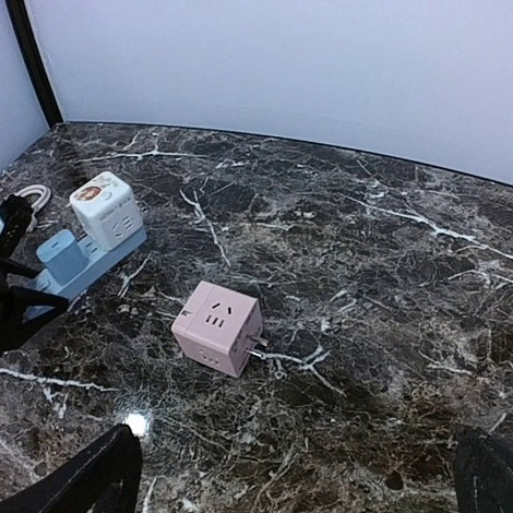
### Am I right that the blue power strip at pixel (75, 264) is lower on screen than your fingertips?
no

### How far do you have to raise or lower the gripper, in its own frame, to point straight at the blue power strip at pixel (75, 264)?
down: 0.062 meters

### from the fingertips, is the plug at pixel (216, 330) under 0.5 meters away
yes

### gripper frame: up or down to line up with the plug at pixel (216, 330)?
down

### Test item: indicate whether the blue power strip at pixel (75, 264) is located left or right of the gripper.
left

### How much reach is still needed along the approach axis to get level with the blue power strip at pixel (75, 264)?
0.245 meters

